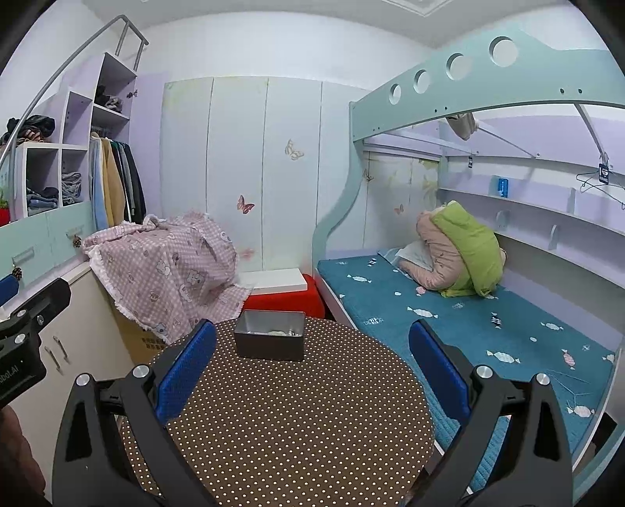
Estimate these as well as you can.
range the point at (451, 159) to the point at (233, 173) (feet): 6.0
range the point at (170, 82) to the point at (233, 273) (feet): 4.9
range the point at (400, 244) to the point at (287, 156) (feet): 3.9
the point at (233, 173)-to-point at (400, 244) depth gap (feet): 1.5
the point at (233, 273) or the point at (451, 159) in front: point at (233, 273)
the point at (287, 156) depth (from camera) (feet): 5.2
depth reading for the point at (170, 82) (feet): 3.9
